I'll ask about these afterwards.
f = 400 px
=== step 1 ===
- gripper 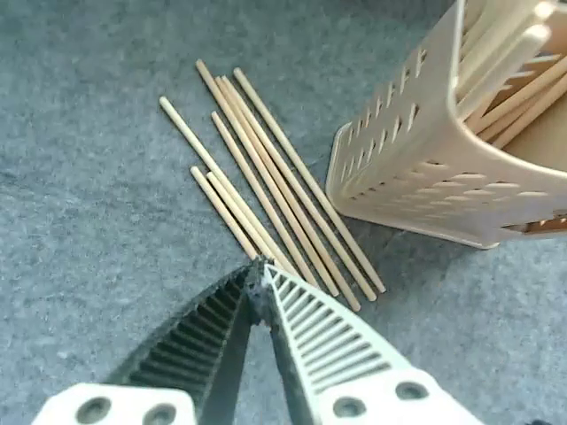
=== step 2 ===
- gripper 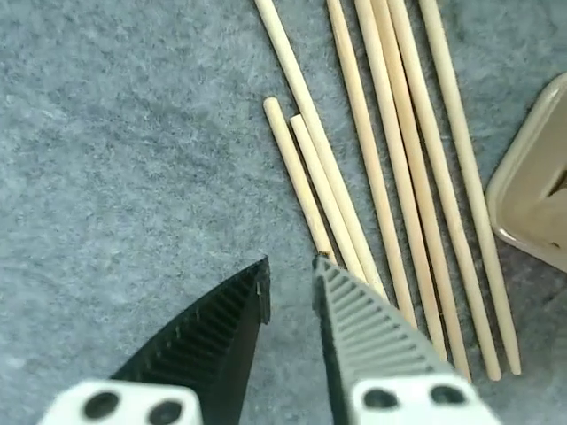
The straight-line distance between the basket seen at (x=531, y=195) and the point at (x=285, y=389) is 12.4 cm.
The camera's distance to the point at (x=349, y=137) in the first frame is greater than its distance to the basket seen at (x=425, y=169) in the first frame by 9.3 cm.
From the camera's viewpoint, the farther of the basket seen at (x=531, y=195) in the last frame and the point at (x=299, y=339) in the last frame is the point at (x=299, y=339) in the last frame.
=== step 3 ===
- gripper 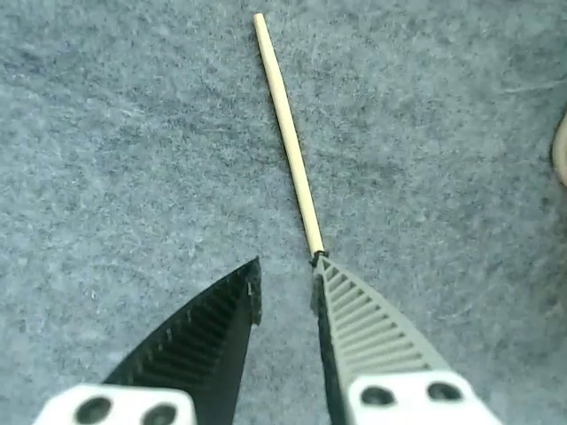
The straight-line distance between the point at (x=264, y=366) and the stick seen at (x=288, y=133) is 9.8 cm.
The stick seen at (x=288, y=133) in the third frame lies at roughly 15.5 cm from the camera.
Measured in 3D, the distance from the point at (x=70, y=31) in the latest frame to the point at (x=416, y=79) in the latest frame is 13.2 cm.
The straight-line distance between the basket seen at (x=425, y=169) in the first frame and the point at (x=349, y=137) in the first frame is 10.0 cm.
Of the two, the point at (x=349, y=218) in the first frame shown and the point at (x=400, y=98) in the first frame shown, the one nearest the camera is the point at (x=400, y=98) in the first frame shown.
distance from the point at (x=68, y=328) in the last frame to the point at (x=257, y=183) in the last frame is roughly 9.6 cm
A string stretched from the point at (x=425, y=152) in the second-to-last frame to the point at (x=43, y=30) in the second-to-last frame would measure 14.5 cm.
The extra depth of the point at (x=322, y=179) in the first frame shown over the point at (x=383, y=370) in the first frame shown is 20.5 cm.
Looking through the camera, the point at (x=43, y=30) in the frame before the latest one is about 13.8 cm away.
